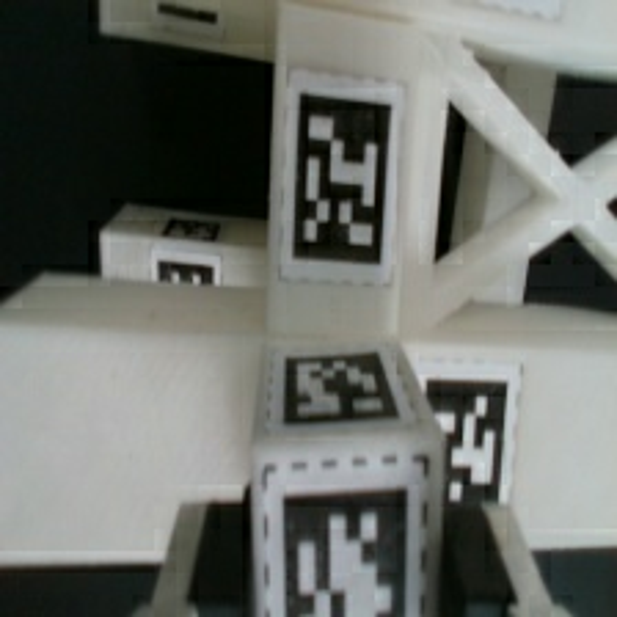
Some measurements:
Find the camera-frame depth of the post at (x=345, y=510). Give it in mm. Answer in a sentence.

The distance between the lens and the post at (x=345, y=510) is 70 mm.

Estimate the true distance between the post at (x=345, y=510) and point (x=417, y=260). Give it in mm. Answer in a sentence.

The straight-line distance between the post at (x=345, y=510) and point (x=417, y=260) is 50 mm.

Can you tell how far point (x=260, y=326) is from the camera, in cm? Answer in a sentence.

Measured from the camera, point (x=260, y=326) is 10.7 cm away.

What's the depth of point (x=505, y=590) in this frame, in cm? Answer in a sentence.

The camera is separated from point (x=505, y=590) by 6.8 cm.

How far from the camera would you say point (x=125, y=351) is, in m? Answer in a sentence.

Relative to the camera, point (x=125, y=351) sits at a depth of 0.102 m.

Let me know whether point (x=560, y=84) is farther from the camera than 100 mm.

Yes.

